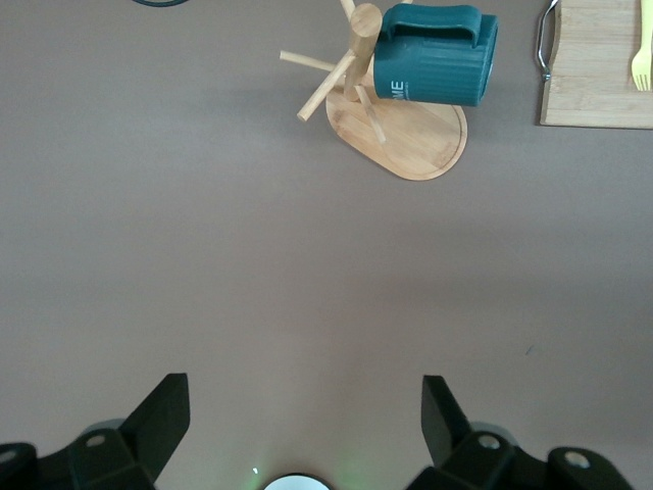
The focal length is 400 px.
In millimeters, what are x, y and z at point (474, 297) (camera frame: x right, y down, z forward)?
(234, 78, 637)

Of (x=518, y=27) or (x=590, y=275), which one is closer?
(x=518, y=27)

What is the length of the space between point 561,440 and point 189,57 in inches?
34.34

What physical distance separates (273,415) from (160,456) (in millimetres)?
600

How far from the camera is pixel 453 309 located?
642 mm

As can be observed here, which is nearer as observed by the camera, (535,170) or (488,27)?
(488,27)

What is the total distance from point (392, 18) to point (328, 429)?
622 mm

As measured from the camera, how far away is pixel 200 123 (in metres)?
0.592

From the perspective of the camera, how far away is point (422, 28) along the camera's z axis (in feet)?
1.056

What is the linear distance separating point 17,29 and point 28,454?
0.706 metres

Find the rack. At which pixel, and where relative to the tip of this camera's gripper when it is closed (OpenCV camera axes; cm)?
(408, 143), offset (12.7, -21.9, 42.0)

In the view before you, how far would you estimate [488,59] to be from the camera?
336 mm

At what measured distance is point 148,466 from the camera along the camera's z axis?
0.402ft

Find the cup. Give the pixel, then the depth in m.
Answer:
[434, 56], 0.334 m

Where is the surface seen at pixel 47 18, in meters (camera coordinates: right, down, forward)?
(-0.406, -0.332, 0.566)

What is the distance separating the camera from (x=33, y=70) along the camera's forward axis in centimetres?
58.0

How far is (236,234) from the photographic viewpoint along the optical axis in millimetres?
623

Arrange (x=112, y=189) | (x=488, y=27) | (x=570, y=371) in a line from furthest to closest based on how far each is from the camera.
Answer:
(x=570, y=371)
(x=112, y=189)
(x=488, y=27)

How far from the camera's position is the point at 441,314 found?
64.4 centimetres
